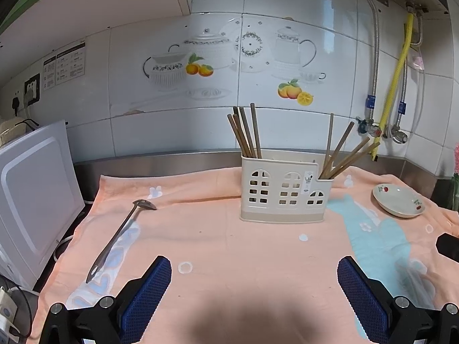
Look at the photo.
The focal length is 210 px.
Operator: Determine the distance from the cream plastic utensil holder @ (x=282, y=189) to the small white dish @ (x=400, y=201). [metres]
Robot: ~0.437 metres.
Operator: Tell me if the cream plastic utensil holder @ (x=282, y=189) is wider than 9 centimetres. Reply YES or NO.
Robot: YES.
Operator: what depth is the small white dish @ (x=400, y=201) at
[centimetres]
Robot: ~54.6 centimetres.
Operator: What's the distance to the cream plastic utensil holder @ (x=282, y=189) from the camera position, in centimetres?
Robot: ~41.0 centimetres.
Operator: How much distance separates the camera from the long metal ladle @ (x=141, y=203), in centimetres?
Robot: ~41.5 centimetres.
